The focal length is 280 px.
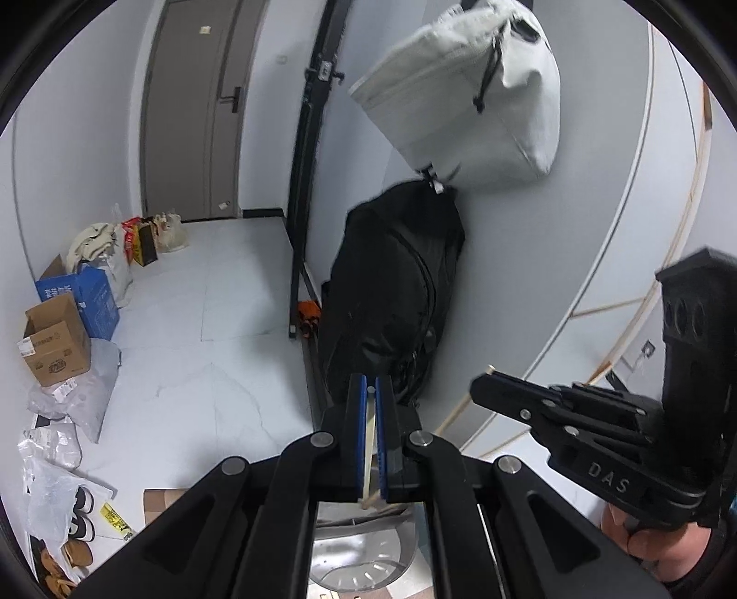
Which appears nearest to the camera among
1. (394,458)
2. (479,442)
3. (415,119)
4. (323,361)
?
(394,458)

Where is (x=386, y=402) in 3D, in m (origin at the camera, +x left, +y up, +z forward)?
(-0.007, -0.032, 0.101)

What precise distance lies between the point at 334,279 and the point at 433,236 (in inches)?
8.72

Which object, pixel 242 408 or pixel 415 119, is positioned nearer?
pixel 415 119

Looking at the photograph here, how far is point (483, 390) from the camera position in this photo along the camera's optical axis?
0.145 m

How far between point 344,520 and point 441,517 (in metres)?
0.200

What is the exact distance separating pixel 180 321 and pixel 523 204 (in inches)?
51.34

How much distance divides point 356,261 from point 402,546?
405mm

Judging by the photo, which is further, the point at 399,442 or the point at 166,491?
the point at 166,491

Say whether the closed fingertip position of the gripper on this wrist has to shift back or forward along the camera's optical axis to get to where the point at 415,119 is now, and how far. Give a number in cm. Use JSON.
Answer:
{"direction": "forward", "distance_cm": 9.9}

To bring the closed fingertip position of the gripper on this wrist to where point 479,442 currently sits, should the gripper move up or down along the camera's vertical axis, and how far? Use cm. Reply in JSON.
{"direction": "down", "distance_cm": 22.4}

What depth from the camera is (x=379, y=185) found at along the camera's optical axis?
0.690 metres

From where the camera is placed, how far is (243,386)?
91.6 centimetres

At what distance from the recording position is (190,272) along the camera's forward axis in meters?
1.381

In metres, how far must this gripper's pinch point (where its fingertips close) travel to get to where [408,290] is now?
0.256

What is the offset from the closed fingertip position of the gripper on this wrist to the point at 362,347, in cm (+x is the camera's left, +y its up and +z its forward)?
(0.8, -1.6, 31.4)

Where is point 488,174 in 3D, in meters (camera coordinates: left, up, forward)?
(-0.142, 0.165, 0.284)

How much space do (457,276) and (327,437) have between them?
42.0 cm

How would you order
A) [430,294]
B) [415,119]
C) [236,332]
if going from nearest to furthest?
[415,119] < [430,294] < [236,332]

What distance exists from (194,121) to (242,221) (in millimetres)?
956

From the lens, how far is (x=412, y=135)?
0.252 m

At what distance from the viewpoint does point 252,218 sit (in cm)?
212.8

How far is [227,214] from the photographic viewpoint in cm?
205.4

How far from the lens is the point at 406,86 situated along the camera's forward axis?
0.644 feet

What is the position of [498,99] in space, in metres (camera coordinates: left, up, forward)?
(-0.128, 0.210, 0.196)

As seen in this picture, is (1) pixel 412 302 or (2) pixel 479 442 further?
(2) pixel 479 442

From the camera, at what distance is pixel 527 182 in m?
0.281
